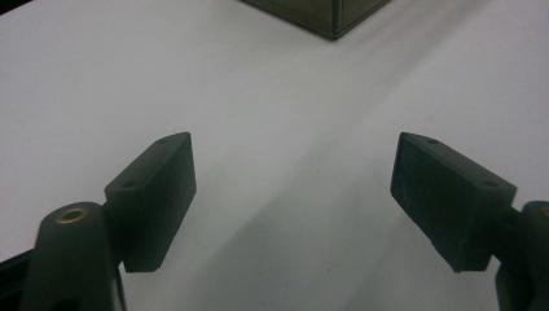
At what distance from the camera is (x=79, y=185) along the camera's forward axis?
145 millimetres

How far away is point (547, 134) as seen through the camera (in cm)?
12.3

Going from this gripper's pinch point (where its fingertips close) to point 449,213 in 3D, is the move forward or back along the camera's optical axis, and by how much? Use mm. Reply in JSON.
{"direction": "back", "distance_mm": 40}

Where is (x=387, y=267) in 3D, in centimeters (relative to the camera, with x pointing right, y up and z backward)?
(4.1, -4.1, -10.1)

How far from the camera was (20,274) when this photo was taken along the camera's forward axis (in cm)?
5.9

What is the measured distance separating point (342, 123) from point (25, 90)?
0.230 m

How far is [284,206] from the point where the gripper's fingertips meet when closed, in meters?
0.017

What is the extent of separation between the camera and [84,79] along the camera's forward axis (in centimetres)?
20.2

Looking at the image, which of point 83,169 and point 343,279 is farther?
point 83,169

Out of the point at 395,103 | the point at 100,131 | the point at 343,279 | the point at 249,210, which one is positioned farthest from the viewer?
the point at 100,131

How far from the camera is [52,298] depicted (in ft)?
0.153

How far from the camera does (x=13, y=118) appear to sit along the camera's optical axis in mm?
188

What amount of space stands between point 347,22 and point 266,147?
101 millimetres

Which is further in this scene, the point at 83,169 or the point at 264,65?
the point at 264,65

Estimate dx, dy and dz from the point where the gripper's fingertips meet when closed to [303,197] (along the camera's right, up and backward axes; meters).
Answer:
(0.003, -0.011, -0.009)

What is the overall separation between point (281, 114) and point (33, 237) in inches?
5.24

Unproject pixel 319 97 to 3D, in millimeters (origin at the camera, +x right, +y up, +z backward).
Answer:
(25, 32, -157)

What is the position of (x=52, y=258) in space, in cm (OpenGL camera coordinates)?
(-4.3, -2.0, -5.4)

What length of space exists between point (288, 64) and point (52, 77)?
0.180 metres

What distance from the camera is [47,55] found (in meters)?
0.233

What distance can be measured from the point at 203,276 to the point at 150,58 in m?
0.165

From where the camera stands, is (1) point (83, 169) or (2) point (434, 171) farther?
(1) point (83, 169)

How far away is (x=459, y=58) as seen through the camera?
159 millimetres

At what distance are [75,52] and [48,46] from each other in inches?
1.51

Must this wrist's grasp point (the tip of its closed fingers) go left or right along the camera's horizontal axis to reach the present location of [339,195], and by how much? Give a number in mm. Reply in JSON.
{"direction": "right", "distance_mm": 18}

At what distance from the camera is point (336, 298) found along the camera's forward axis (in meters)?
0.098

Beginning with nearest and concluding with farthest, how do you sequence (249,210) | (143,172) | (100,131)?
(143,172)
(249,210)
(100,131)
